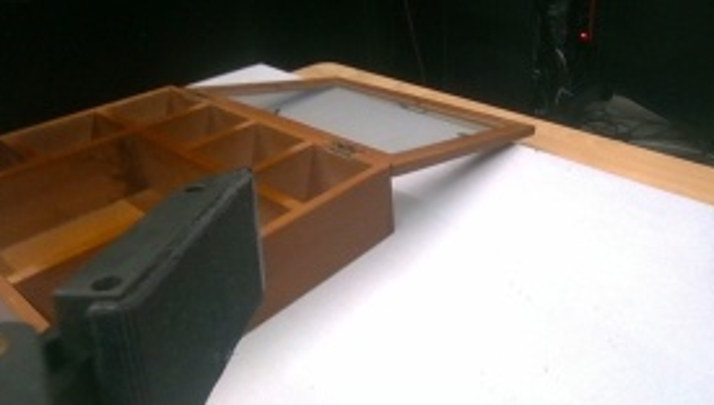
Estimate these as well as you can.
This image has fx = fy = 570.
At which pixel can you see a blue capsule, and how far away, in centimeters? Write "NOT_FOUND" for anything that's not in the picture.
NOT_FOUND
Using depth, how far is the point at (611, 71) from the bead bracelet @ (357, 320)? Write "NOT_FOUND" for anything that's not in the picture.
NOT_FOUND
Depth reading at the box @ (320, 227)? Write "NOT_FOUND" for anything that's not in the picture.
33cm
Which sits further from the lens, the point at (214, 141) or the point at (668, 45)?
the point at (668, 45)
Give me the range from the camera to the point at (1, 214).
39cm
